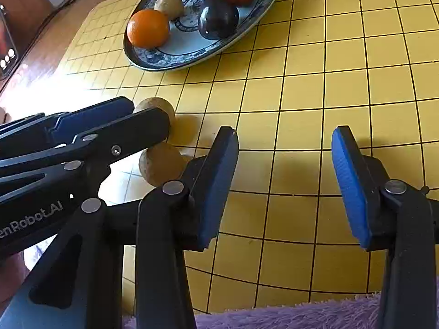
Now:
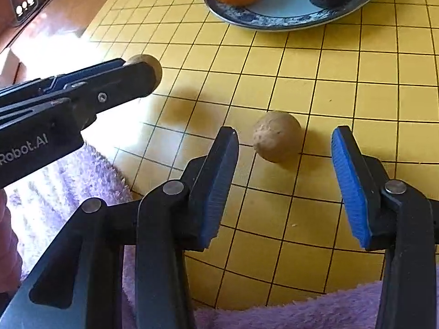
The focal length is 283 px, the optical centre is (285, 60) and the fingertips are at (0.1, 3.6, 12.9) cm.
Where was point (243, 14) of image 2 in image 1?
[154, 55]
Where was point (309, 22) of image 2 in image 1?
[199, 56]
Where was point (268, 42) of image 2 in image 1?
[173, 79]
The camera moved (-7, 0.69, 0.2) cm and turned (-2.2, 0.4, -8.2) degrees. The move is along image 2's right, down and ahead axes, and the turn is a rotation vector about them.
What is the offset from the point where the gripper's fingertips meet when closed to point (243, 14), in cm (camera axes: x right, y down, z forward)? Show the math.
Same point in image 1: (154, 55)
Lens distortion: too large to triangulate
Depth by eye ≈ 19.7 cm
Right of the camera = (x − centre x) × depth / focal length = (243 − 285) × 19.7 / 283 = -2.9 cm
Down from the camera = (y − centre y) × depth / focal length = (14 − 60) × 19.7 / 283 = -3.2 cm
From the fingertips = (right, down, depth) − fingertips = (-2.9, -3.2, 19.7) − (0.1, 3.6, 12.9) = (-3.0, -6.8, 6.8) cm
Is that point where the fingertips would close? no
